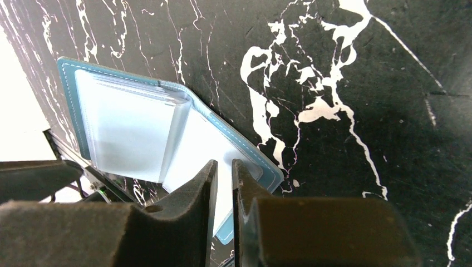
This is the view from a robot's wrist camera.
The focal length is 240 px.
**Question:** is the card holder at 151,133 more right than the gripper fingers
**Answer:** no

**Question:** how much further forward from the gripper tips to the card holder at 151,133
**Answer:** 2.9 cm

